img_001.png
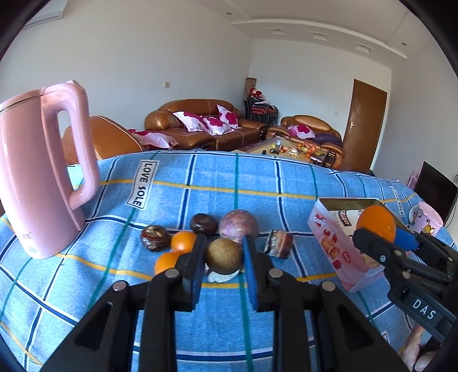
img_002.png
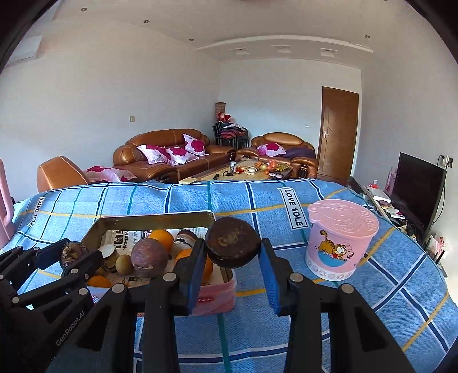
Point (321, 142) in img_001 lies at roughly 285.8 cm from the camera.
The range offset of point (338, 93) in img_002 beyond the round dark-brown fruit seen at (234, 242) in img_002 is 284.4 cm.
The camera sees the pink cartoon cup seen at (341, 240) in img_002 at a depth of 16.7 cm.
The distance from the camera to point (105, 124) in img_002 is 185.8 cm.
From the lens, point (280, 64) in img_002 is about 323.1 cm away.
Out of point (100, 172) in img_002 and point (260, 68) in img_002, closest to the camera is point (100, 172) in img_002.
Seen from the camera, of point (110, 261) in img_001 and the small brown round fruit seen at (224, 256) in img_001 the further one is point (110, 261) in img_001.
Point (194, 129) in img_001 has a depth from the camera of 200.9 cm.
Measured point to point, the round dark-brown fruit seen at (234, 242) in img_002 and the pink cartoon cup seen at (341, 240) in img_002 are 13.7 cm apart.
